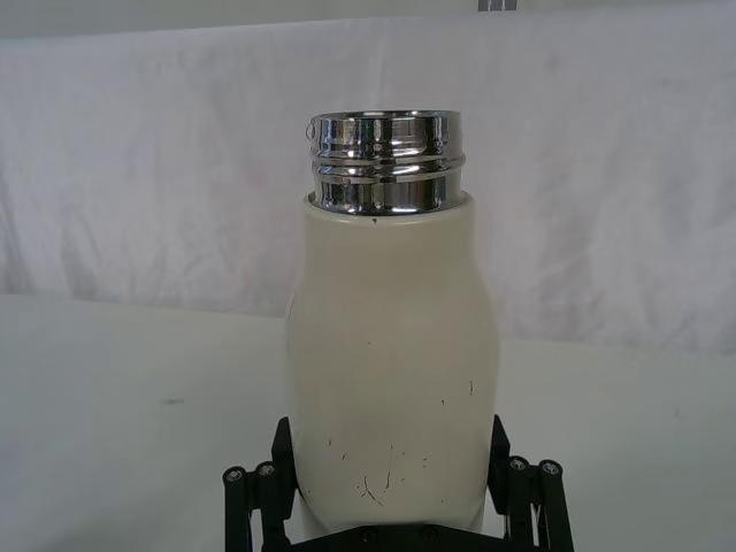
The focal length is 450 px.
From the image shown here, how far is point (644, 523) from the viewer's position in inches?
10.14

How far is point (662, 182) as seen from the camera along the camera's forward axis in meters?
0.440

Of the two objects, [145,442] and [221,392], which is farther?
[221,392]

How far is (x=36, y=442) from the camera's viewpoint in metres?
0.335

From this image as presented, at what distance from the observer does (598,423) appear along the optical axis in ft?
1.108

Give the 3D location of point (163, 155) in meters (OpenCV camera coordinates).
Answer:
(-0.251, -0.153, 0.541)

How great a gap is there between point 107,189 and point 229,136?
196 mm

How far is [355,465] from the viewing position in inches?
5.38

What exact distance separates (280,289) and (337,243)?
46.1cm

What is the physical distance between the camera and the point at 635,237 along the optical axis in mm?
463

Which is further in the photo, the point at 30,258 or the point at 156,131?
the point at 30,258

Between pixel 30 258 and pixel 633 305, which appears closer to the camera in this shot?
pixel 633 305

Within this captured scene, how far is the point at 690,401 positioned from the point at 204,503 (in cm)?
36.9

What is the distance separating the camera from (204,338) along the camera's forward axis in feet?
1.562

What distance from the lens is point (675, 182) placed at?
1.435ft

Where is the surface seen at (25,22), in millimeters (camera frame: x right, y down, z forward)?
(-595, -448, 773)

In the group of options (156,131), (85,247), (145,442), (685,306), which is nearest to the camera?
(145,442)

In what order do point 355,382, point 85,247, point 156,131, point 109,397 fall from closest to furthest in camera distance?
point 355,382 → point 109,397 → point 156,131 → point 85,247

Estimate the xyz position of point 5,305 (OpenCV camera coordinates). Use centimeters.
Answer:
(-46.6, 2.8, 56.9)

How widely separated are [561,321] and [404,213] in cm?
44.6

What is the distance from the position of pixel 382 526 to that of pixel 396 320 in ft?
0.219

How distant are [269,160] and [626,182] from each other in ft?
1.230

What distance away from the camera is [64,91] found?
0.542 metres
